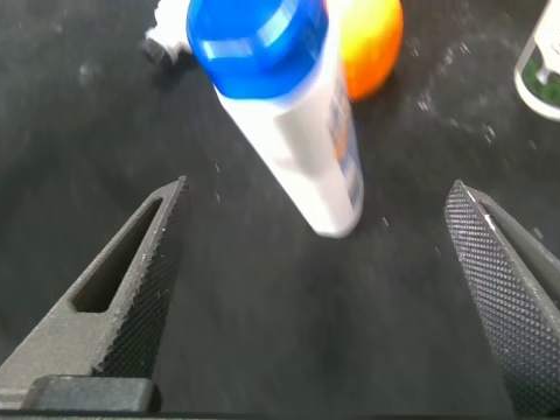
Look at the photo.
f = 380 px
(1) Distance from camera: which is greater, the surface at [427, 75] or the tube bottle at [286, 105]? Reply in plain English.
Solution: In this photo, of the surface at [427, 75] and the tube bottle at [286, 105], the more distant one is the surface at [427, 75].
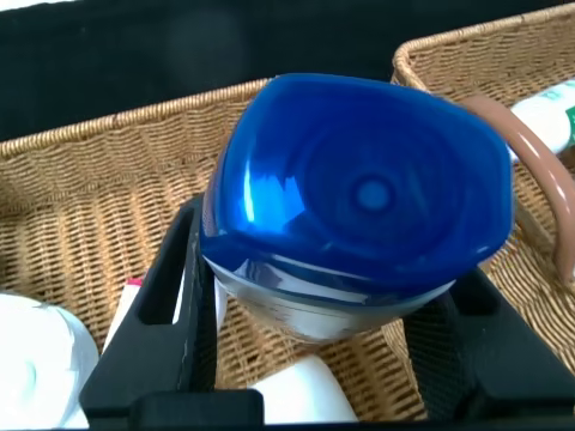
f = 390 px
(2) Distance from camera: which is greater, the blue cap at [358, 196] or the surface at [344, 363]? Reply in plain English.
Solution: In this photo, of the blue cap at [358, 196] and the surface at [344, 363], the more distant one is the surface at [344, 363].
